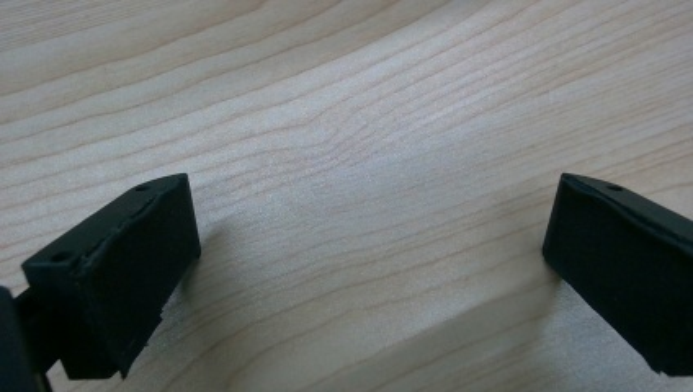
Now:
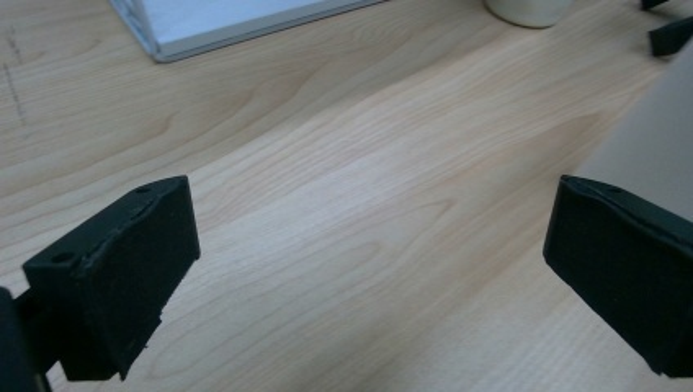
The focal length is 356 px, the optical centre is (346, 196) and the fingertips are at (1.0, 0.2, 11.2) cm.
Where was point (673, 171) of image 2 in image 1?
out of view
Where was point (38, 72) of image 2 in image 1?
out of view
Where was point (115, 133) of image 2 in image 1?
[192, 3]
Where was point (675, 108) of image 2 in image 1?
out of view
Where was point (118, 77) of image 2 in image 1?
out of view
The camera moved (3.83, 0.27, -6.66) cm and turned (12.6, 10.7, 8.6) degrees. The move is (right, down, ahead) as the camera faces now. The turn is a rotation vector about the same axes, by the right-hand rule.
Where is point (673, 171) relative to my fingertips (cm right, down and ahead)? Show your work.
Same point in image 1: out of view, so can't triangulate
Depth by eye ≈ 13.9 cm
Right of the camera = (x − centre x) × depth ÷ focal length = (673 − 346) × 13.9 ÷ 356 = 12.8 cm
Down from the camera = (y − centre y) × depth ÷ focal length = (171 − 196) × 13.9 ÷ 356 = -1.0 cm
From the fingertips = (right, down, depth) − fingertips = (12.8, -1.0, 13.9) − (1.0, 0.2, 11.2) = (11.8, -1.2, 2.7) cm
Between the fingers? no
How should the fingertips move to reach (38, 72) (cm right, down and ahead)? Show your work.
Same point in image 1: out of view, so can't triangulate
Depth by eye ≈ 21.4 cm
Right of the camera ≈ -18.7 cm
Down from the camera ≈ -7.5 cm
From the fingertips = (right, down, depth) − fingertips = (-18.7, -7.5, 21.4) − (1.0, 0.2, 11.2) = (-19.7, -7.7, 10.2) cm
Between the fingers? no
